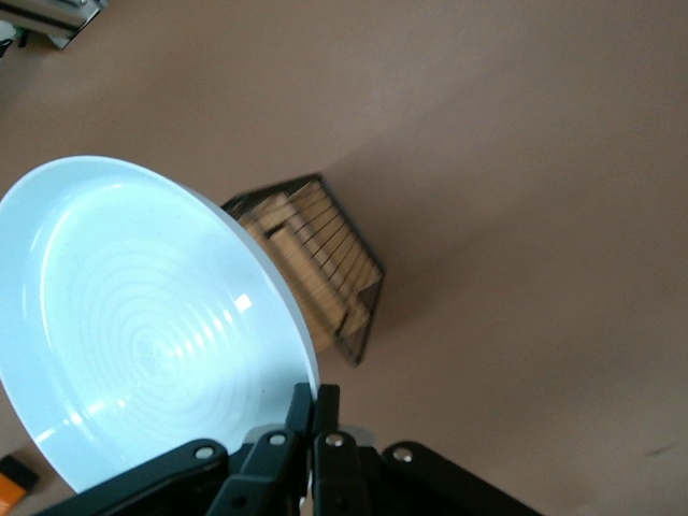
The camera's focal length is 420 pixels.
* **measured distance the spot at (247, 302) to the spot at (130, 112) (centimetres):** 51.0
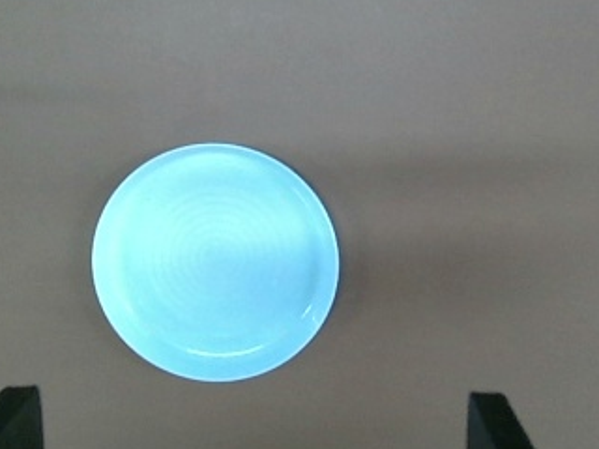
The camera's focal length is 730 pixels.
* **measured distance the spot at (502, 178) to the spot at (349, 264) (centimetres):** 13.5
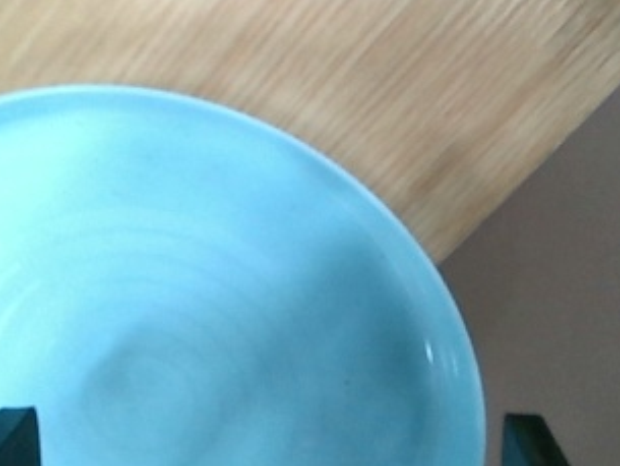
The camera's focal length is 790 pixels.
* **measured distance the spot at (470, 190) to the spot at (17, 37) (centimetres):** 12.3
